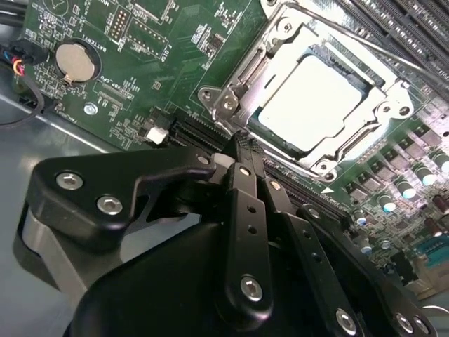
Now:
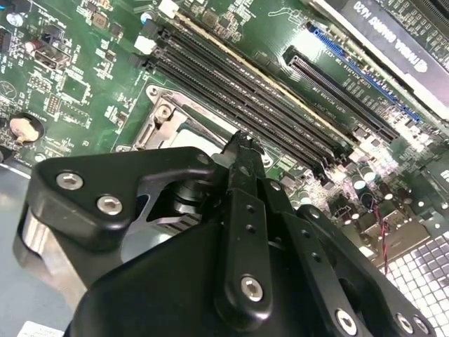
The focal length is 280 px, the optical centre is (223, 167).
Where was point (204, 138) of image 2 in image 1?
[335, 70]
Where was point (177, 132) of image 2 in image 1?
[298, 62]
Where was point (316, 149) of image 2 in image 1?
out of view
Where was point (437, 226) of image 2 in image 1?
out of view
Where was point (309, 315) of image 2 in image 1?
on the gripper
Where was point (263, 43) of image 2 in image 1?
out of view
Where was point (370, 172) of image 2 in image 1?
out of view
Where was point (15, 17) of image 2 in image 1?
out of view
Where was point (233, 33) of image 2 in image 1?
out of view
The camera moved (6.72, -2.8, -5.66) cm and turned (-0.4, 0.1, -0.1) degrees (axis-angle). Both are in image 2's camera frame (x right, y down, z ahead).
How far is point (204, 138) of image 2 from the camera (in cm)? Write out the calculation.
Same point in image 1: (335, 70)
Lens distortion: small
Without the rotation = (335, 70) rotated by (0.4, -0.1, 0.1) degrees = (335, 68)
Parallax in x = 335 - 204 = 131 px
Pixels from centre = 335 - 223 = 112 px
Depth = (focal length · move right - pixels from centre · move ahead) / parallax = (280 · 6.72 - 112 · (-5.66)) / 131 = (1881.6 - (-633.92)) / 131 = 2515.52 / 131 = 19.2 cm
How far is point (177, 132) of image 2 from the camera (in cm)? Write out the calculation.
Same point in image 1: (298, 62)
Lens distortion: small
Without the rotation = (298, 62) rotated by (0.4, -0.1, 0.1) degrees = (298, 60)
Parallax in x = 298 - 177 = 121 px
Pixels from centre = 298 - 223 = 75 px
Depth = (focal length · move right - pixels from centre · move ahead) / parallax = (280 · 6.72 - 75 · (-5.66)) / 121 = (1881.6 - (-424.5)) / 121 = 2306.1 / 121 = 19.1 cm
